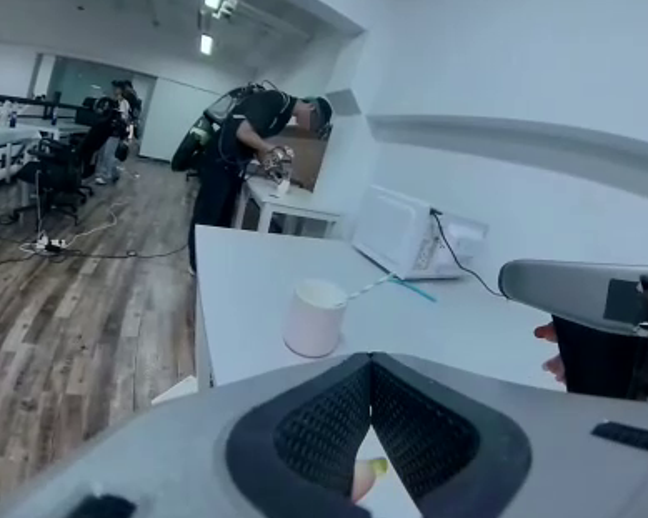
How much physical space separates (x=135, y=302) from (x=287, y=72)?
386.0 centimetres

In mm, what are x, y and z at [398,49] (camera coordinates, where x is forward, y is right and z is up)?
(1390, 489, 1508)

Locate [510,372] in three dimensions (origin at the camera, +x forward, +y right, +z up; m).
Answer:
(0.412, 0.370, -0.246)

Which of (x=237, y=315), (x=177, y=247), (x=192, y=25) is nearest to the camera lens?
(x=237, y=315)

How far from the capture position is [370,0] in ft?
4.31

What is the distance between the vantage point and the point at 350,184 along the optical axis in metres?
1.81

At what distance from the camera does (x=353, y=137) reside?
67.42 inches

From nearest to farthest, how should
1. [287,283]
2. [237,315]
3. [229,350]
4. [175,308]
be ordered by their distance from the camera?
[229,350]
[237,315]
[287,283]
[175,308]

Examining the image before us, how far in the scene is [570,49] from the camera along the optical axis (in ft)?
1.73

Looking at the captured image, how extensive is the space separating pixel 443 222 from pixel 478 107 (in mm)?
767

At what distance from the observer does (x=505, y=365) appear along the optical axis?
43.2 centimetres

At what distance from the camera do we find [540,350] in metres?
0.51

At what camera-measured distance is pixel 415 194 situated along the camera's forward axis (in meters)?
1.42

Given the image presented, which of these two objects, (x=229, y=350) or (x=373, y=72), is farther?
(x=373, y=72)

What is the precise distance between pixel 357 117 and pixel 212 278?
168.8cm

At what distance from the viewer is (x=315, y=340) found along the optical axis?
0.36 m

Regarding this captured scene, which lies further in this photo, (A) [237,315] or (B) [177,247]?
(B) [177,247]

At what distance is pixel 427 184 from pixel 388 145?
494 millimetres

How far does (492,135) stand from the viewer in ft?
3.27

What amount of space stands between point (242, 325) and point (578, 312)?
0.41 meters

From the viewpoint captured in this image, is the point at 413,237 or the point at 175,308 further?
the point at 175,308

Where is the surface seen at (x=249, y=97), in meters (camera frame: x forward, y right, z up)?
(1.419, -0.512, 1.014)

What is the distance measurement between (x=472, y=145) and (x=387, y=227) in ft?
2.67
